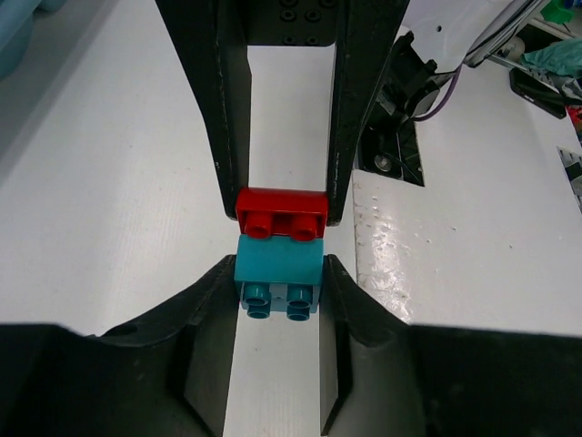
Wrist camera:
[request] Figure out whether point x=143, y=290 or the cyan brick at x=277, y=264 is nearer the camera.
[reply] cyan brick at x=277, y=264
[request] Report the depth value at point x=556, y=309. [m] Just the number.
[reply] 0.543
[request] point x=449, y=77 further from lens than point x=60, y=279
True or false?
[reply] True
